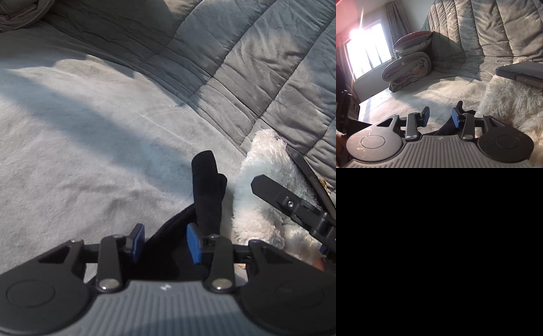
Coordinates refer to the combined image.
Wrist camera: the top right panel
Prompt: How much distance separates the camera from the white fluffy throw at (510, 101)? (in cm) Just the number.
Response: 11.4

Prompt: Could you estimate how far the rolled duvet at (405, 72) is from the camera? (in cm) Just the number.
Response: 87.8

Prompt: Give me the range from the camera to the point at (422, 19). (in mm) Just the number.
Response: 1161

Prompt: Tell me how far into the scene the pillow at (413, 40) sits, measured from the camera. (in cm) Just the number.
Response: 82.4

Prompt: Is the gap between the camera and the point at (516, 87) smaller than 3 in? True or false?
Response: false

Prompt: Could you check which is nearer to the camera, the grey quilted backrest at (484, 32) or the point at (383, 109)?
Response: grey quilted backrest at (484, 32)

